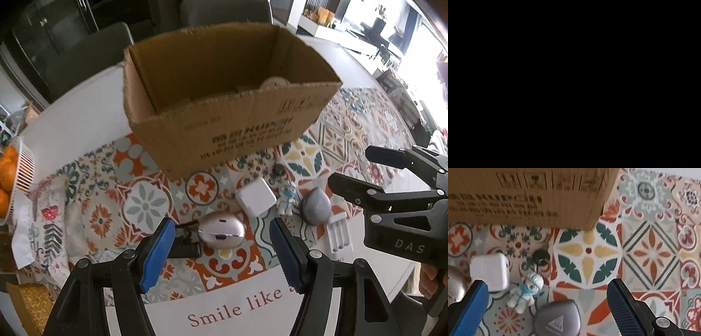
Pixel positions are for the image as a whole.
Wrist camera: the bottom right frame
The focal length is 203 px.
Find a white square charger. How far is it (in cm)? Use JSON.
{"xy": [491, 271], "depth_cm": 22.5}
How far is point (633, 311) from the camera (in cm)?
8.0
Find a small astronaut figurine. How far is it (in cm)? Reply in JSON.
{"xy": [526, 291], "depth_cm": 21.9}
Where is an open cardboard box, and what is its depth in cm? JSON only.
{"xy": [511, 188], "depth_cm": 17.2}
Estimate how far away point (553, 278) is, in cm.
24.6
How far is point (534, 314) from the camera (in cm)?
22.8
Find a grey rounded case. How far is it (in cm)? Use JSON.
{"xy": [558, 323], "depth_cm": 20.1}
